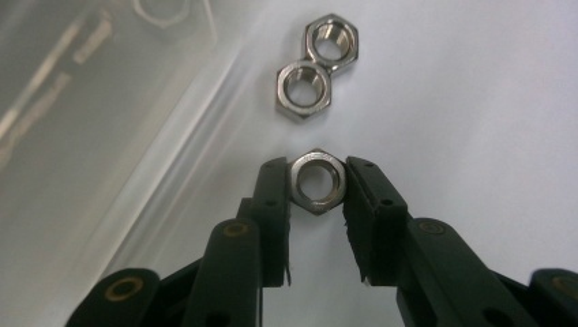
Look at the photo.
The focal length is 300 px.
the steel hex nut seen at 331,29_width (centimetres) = 2
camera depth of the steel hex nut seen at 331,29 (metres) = 0.11
